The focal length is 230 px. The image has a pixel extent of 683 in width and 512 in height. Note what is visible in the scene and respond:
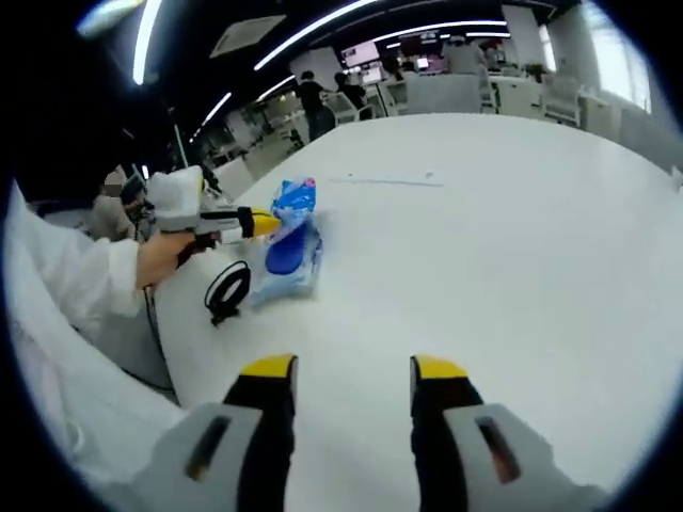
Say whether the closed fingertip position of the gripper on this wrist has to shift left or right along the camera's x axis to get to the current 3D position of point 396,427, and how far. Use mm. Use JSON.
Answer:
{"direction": "right", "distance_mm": 28}

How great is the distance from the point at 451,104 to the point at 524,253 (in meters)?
1.123

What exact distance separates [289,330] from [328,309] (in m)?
0.057

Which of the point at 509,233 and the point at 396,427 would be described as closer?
the point at 396,427

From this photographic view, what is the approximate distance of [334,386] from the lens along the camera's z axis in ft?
0.651

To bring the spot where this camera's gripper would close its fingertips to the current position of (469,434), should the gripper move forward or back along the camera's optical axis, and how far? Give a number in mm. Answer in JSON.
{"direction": "back", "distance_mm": 89}

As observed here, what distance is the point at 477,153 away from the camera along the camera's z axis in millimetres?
416

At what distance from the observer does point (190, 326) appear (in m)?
0.343

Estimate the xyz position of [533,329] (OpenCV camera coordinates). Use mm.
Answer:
(179, 69, 159)

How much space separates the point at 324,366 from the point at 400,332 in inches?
3.47

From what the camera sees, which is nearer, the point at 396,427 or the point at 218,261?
the point at 396,427

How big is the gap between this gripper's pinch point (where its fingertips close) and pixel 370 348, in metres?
0.096

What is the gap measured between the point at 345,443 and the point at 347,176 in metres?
0.527

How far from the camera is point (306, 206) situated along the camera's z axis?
352 mm

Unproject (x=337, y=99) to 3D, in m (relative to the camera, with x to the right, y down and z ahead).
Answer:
(-0.195, -2.215, 2.524)

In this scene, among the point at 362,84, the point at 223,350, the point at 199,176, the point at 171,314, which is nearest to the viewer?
the point at 199,176

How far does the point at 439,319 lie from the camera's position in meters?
0.211

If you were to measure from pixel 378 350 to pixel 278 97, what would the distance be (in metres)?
6.004

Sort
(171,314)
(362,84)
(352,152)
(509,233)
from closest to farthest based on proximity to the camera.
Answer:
(509,233) → (171,314) → (352,152) → (362,84)

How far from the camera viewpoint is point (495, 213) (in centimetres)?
27.7

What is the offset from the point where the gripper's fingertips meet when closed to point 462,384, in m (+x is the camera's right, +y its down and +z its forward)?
(0.032, -0.006, -0.058)

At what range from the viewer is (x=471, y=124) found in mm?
561

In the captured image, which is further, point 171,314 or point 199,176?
point 171,314

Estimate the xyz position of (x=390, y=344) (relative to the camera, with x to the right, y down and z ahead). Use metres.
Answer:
(0.039, 0.086, 0.213)

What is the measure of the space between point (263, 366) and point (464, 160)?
502 millimetres

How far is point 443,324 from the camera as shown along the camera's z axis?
0.674ft

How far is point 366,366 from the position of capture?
0.671ft
